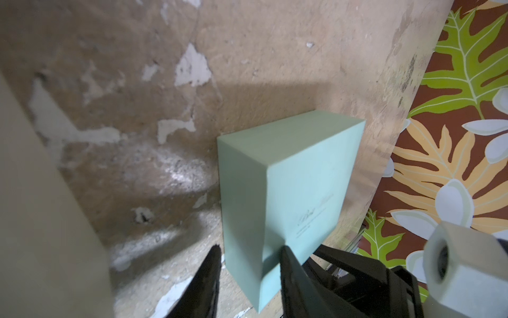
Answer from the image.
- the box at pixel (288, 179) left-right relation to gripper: Right.
